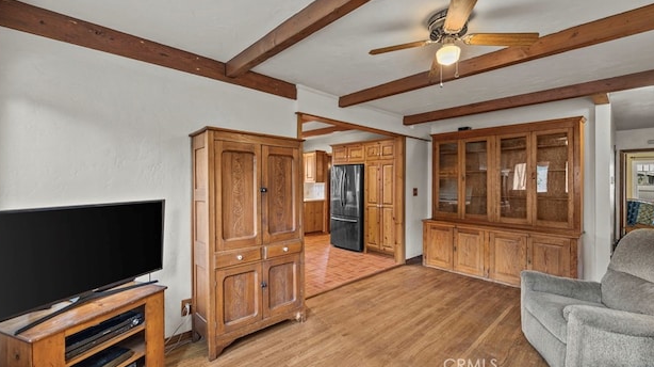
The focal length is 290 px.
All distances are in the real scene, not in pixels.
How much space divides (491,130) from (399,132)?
1283 mm

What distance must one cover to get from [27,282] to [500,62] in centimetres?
343

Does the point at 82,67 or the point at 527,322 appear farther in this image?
the point at 527,322

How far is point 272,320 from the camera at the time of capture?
8.46 ft

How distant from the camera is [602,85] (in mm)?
3000

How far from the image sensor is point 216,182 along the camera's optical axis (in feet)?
7.32

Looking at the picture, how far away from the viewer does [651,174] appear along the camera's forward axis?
24.2ft

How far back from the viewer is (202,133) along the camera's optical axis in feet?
7.49

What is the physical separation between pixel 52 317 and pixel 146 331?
0.50 m

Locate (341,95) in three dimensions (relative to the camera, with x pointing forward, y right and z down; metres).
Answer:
(3.57, 0.18, -1.08)

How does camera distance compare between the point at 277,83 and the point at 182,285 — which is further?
the point at 277,83

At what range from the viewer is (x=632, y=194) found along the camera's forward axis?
747 centimetres

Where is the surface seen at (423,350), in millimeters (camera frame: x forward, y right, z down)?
(2350, 780, 1350)

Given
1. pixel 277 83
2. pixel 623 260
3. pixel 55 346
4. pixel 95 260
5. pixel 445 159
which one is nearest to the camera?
pixel 55 346

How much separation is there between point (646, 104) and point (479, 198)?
247cm

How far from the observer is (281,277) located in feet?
8.79

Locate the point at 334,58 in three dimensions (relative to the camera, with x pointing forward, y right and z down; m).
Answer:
(2.50, 0.07, -1.08)

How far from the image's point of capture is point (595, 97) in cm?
334

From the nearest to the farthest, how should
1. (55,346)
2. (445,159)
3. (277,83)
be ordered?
1. (55,346)
2. (277,83)
3. (445,159)

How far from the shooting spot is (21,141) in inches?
68.6

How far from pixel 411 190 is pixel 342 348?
123 inches

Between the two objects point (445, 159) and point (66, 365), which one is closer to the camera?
point (66, 365)

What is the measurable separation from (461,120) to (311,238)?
4098mm
